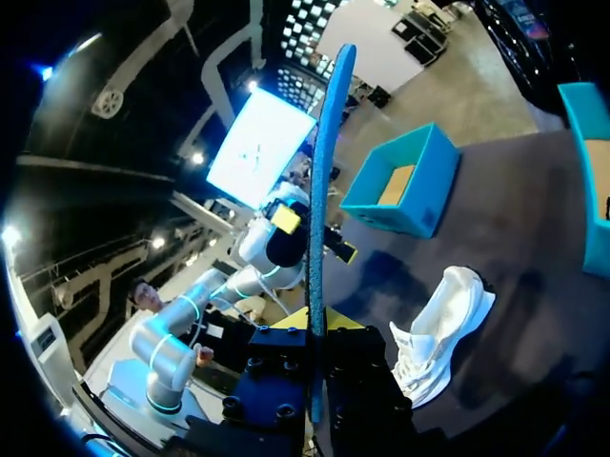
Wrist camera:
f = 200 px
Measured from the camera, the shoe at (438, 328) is 29.0 cm away.
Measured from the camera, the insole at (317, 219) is 8.1 cm away.
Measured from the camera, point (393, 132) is 309.7 cm away.
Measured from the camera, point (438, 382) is 22.3 cm away.
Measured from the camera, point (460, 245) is 37.0 cm away.
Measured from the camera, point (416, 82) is 329.5 cm away.
